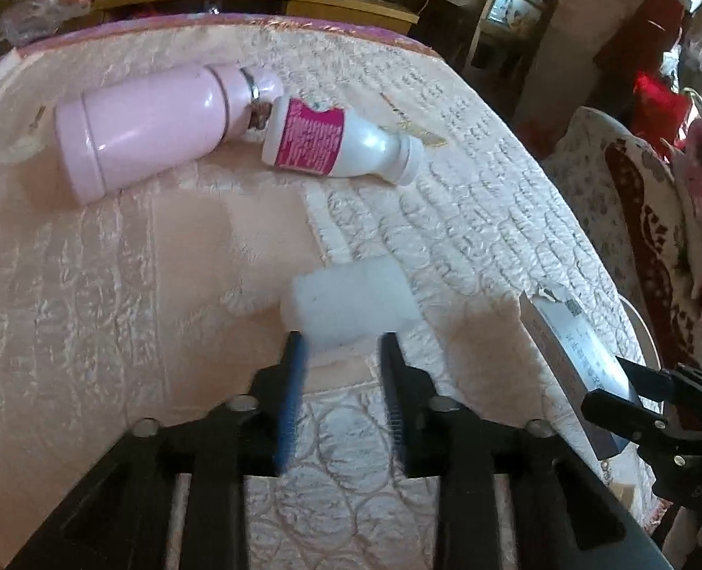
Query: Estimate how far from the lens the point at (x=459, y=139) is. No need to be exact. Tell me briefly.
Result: I'd say 13 in.
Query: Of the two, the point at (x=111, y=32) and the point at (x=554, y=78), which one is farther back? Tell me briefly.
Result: The point at (x=554, y=78) is further.
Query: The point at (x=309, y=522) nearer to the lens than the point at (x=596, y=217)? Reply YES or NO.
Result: YES
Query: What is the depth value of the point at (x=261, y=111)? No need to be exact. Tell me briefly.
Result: About 8 in.
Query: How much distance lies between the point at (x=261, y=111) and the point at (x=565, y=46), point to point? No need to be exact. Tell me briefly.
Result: Looks like 70 in.
